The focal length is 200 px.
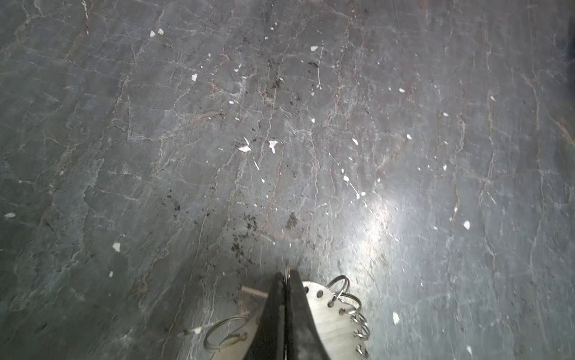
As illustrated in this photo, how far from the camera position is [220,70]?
0.186 m

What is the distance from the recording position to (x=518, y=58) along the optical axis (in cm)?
27.1

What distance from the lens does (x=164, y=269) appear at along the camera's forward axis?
143mm

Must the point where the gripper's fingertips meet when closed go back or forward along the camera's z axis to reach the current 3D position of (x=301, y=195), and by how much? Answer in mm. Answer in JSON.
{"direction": "forward", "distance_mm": 80}

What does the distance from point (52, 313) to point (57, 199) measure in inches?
2.70

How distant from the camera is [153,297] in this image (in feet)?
0.455

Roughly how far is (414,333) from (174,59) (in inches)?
11.78

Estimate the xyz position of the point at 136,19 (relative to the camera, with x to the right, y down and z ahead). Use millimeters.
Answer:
(-136, -127, 181)

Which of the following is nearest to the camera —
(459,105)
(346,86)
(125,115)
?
(125,115)

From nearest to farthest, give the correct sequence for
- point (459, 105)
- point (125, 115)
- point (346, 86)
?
point (125, 115)
point (346, 86)
point (459, 105)

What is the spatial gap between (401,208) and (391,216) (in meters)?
0.013

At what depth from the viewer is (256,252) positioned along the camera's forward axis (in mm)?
157

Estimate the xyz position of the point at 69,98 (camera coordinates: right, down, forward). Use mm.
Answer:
(-170, -52, 157)

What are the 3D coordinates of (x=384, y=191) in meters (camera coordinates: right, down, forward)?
(0.092, 0.018, 0.189)

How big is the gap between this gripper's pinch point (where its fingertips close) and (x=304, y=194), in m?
0.088

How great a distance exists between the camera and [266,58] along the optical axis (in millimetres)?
197

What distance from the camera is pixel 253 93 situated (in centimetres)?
18.7

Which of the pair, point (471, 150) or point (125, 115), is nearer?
point (125, 115)

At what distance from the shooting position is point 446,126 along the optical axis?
0.221 m

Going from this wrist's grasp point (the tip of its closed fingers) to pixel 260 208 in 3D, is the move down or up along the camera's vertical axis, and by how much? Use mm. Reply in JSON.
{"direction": "up", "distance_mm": 22}

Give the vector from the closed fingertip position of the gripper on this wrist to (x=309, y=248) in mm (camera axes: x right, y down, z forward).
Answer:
(19, 9, 71)

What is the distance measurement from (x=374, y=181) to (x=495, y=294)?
14.8 cm

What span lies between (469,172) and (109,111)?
34.1 centimetres

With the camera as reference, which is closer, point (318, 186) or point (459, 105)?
point (318, 186)

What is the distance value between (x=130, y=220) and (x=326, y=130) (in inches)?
6.81

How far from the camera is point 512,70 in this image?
0.863 ft

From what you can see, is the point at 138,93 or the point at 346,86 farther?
the point at 346,86
